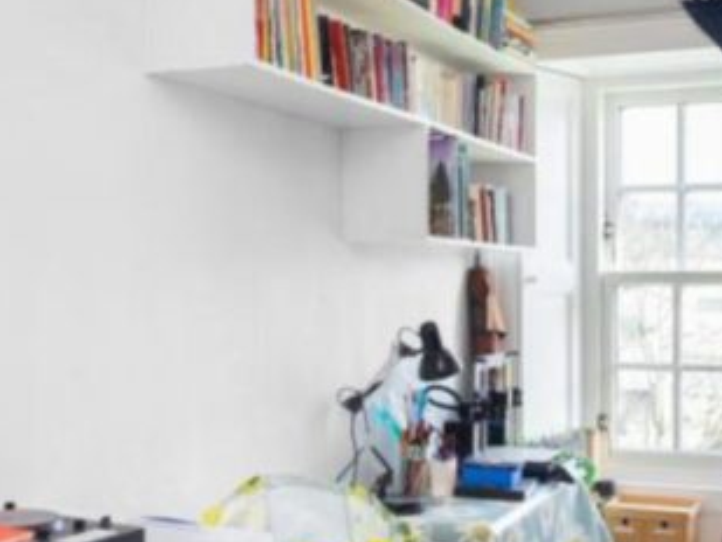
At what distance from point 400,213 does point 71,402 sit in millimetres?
1178

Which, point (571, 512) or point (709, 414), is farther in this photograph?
point (709, 414)

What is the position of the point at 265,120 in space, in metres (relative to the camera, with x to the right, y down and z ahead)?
(-0.22, -0.37, 2.71)

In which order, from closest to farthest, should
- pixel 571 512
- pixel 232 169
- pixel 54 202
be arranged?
1. pixel 54 202
2. pixel 232 169
3. pixel 571 512

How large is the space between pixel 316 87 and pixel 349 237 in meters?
0.72

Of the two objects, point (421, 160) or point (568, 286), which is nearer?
point (421, 160)

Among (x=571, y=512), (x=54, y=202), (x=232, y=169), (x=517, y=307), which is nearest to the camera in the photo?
(x=54, y=202)

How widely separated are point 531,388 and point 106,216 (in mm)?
2092

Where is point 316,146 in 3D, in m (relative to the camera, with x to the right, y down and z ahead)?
(-0.11, -0.33, 2.94)

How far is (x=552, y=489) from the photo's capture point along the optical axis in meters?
3.12

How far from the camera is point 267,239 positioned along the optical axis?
8.91ft

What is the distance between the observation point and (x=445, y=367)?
3.10 meters

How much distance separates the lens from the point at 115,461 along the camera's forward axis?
2208 millimetres

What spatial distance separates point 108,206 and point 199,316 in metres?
0.38

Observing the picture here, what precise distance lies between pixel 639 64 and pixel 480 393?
135cm

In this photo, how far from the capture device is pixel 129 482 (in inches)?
88.3

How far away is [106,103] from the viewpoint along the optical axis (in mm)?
2204

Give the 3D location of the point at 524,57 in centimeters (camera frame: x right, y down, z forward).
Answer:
(55, -70, 354)

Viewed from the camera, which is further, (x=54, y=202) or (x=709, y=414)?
(x=709, y=414)

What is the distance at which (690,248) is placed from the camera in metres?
4.04

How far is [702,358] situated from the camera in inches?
158

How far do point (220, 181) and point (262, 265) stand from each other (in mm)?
260

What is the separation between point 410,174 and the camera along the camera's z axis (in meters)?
2.99
